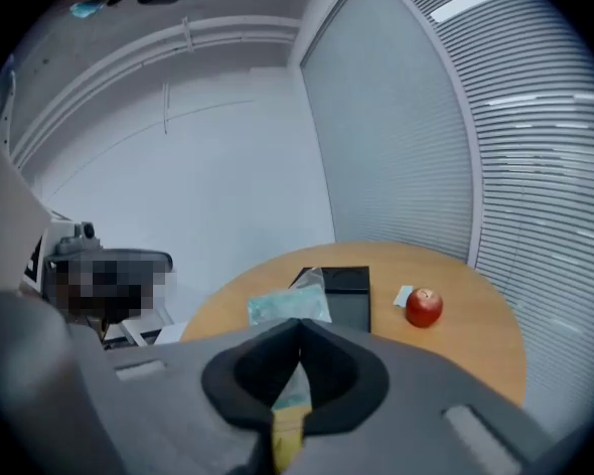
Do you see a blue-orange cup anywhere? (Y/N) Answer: N
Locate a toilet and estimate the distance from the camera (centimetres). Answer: toilet not found
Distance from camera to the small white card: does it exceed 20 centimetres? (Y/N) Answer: Y
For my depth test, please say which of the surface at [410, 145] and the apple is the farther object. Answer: surface at [410, 145]
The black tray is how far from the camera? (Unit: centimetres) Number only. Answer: 32.8
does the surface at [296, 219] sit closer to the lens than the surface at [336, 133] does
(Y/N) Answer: N
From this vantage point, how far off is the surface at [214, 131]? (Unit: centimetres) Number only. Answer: 112.6
